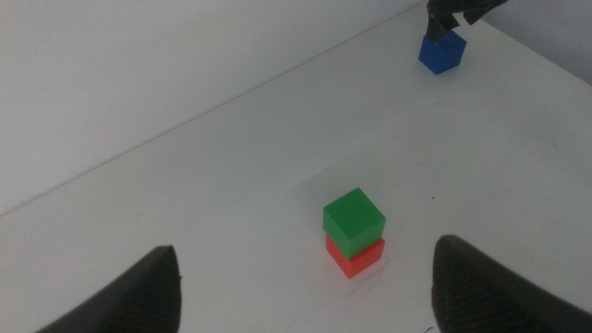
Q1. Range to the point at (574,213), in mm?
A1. 553 millimeters

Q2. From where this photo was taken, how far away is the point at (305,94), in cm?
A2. 73.6 centimeters

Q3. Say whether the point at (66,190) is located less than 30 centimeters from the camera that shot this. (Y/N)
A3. N

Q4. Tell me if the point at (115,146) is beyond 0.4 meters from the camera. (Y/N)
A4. Y

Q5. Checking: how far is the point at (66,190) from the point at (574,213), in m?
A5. 0.732 meters

